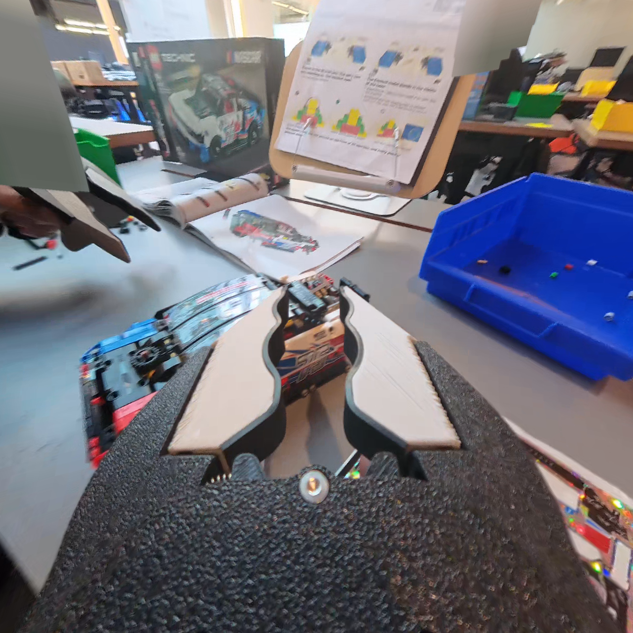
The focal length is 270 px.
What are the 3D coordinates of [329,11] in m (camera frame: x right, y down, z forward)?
(0.024, -0.544, 0.474)

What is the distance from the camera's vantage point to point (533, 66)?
7.797 ft

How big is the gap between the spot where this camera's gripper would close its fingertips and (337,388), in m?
0.12

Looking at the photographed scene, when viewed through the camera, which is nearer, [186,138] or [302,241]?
[302,241]

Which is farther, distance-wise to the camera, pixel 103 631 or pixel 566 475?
pixel 566 475

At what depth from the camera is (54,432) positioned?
20.8 centimetres

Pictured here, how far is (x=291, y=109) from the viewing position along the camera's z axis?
20.42 inches

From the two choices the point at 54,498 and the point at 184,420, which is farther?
the point at 54,498

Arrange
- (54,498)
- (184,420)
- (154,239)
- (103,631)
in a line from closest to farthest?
1. (103,631)
2. (184,420)
3. (54,498)
4. (154,239)

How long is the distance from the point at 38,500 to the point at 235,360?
20.9 cm

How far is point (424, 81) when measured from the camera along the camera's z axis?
435 millimetres

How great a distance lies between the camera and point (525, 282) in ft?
1.22

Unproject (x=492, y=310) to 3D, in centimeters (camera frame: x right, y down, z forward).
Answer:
(18.6, -0.6, 28.1)

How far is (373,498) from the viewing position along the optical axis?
5.0cm

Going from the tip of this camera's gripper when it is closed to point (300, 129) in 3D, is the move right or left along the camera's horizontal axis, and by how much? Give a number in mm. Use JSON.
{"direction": "left", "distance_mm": 31}

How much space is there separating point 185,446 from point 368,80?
0.61 metres

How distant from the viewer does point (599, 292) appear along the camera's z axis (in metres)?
0.36

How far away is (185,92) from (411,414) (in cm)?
89.4

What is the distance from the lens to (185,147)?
761 millimetres

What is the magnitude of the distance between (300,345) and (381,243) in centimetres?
32.0

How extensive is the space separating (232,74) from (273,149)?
190mm

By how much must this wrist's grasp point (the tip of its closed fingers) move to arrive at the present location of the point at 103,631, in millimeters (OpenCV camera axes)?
(-29, 57, -117)

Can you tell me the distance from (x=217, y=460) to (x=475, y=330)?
316 mm

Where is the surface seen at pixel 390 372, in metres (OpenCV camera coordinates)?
(0.023, 0.017, 0.083)

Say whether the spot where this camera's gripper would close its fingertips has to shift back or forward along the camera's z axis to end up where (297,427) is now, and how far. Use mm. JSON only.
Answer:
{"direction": "forward", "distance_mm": 63}

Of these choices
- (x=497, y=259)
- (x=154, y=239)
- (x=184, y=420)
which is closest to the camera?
(x=184, y=420)

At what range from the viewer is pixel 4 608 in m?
0.19
